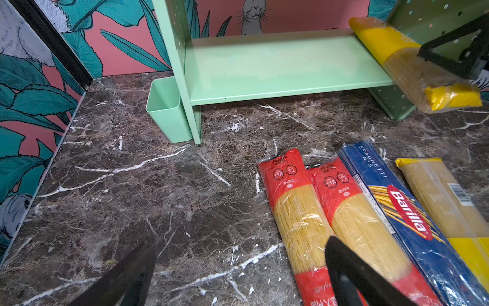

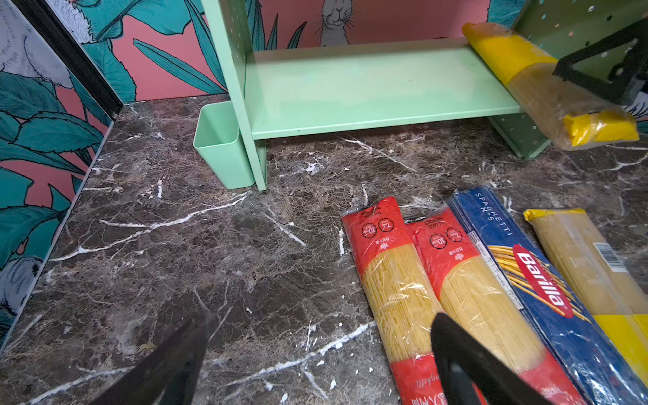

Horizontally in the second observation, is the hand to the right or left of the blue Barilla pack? left
